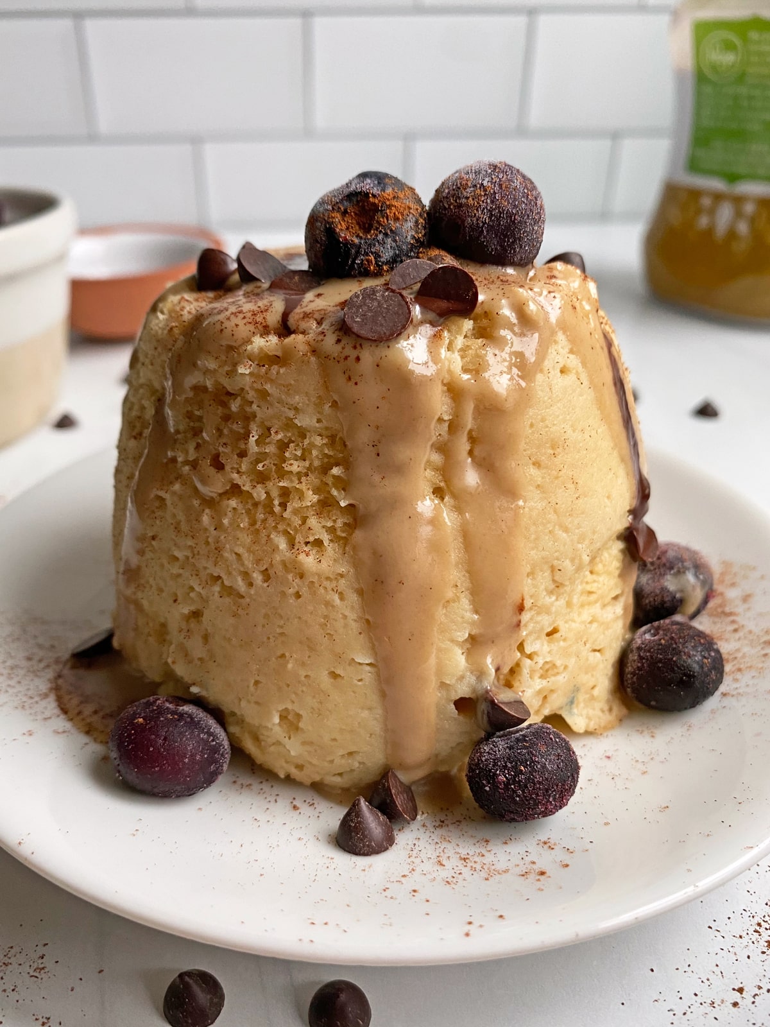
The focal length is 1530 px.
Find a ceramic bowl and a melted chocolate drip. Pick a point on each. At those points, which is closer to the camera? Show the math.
Ceramic bowl: at (128, 273), depth ≈ 39.5 cm
Melted chocolate drip: at (636, 525), depth ≈ 22.3 cm
Compare the depths: 22.3 < 39.5
Answer: melted chocolate drip
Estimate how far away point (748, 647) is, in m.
0.221
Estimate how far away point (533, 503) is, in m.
0.205
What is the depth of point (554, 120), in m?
0.459
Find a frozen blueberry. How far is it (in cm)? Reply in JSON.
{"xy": [364, 227], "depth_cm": 20.4}
